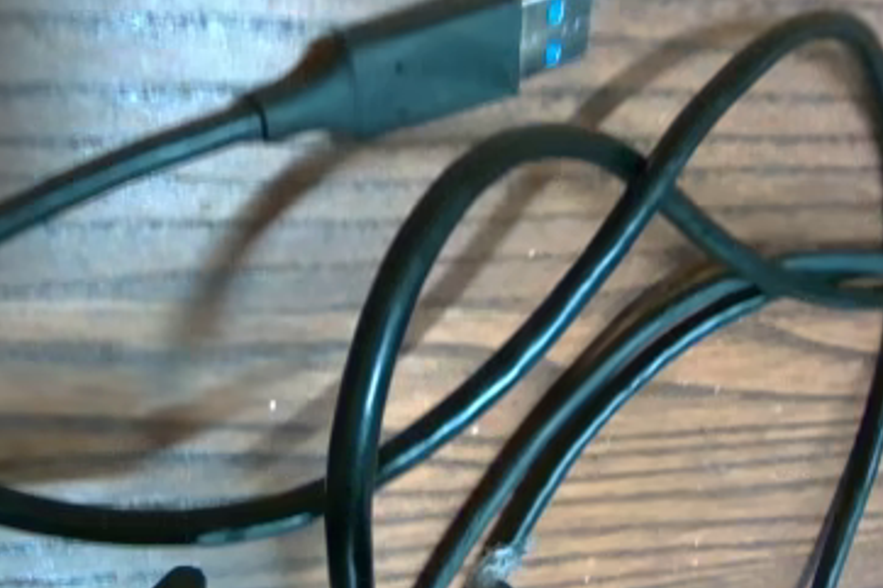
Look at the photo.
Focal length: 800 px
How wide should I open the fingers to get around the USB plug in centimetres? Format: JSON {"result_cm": 1.5}
